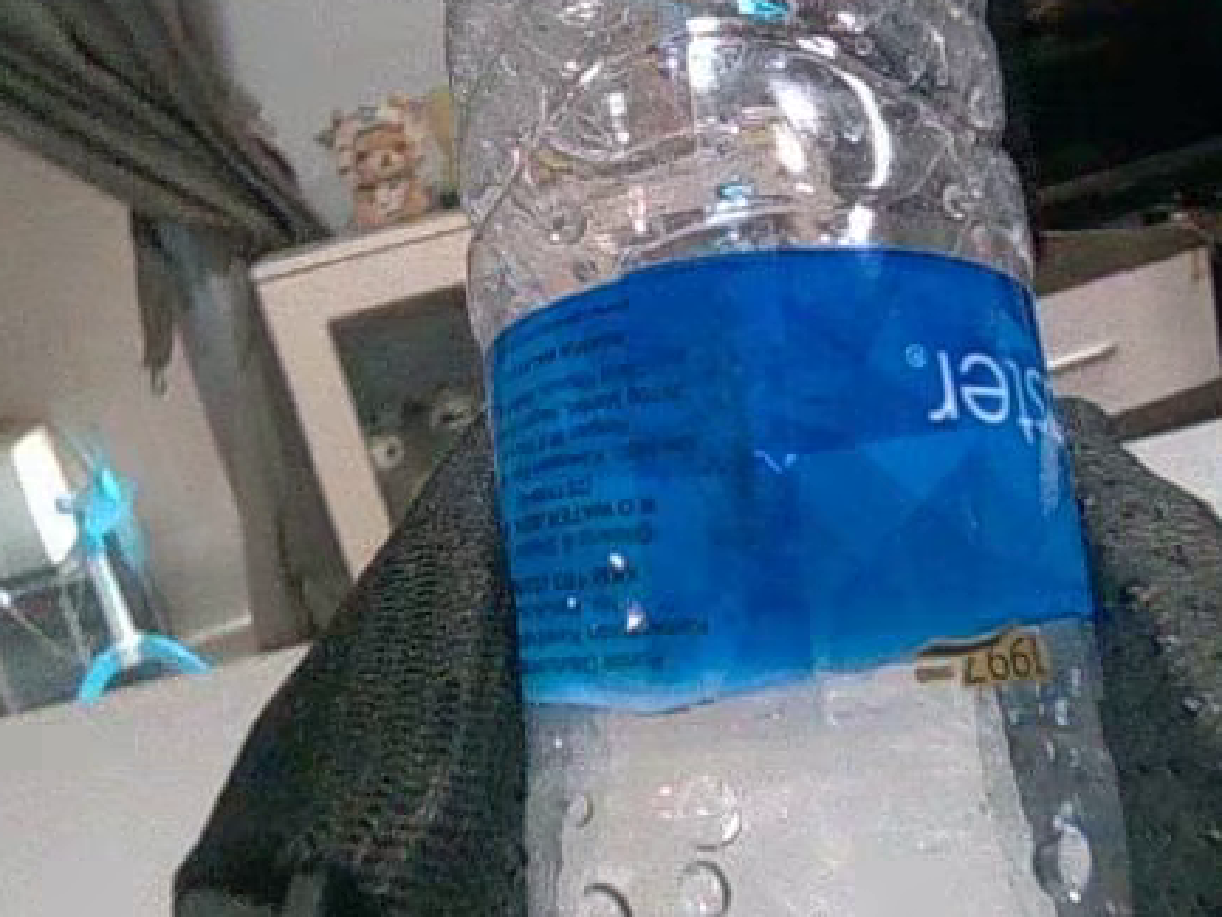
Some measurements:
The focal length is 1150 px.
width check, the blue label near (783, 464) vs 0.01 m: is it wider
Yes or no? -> yes
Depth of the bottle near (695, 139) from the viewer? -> approx. 0.08 m
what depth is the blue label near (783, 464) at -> approx. 0.07 m
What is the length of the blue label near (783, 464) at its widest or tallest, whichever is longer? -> approx. 0.04 m
